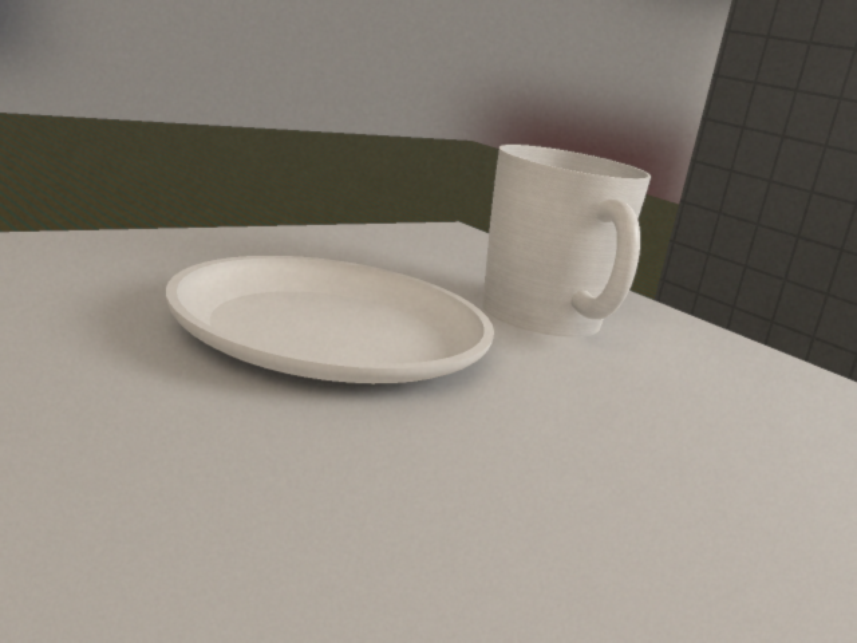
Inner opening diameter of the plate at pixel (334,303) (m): 0.124 meters
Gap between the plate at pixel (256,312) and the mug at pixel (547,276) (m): 0.030 meters
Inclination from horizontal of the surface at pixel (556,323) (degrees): 84 degrees
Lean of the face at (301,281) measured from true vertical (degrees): 63 degrees
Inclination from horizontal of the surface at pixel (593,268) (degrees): 85 degrees
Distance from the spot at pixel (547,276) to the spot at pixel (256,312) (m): 0.133 meters
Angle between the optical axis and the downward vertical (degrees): 72 degrees
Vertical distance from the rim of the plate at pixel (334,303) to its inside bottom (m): 0.011 meters
